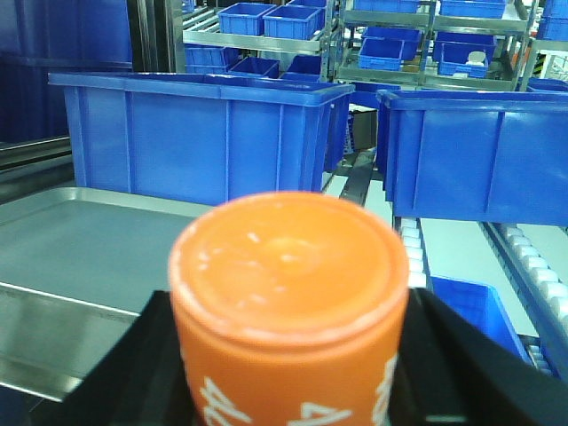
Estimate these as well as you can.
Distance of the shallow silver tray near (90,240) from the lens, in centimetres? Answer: I'd say 47.6 centimetres.
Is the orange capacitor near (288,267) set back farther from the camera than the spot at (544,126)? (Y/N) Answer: N.
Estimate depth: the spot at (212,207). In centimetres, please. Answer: That's 56.3 centimetres.
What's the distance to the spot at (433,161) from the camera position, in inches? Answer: Looks like 24.8 inches.
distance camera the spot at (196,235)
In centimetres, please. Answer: It's roughly 9.1 centimetres from the lens.
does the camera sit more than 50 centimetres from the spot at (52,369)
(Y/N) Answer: N.
